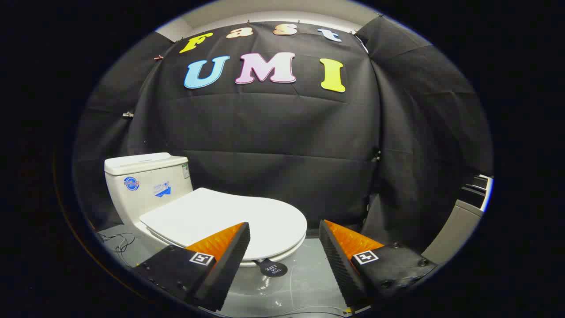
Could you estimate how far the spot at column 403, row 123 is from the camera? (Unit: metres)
0.620 metres
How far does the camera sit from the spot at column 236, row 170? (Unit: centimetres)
76.9 centimetres
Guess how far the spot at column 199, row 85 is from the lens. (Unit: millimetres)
667 millimetres
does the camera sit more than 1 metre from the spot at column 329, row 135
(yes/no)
no
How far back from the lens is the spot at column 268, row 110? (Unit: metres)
0.740 metres
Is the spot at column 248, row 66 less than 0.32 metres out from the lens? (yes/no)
no
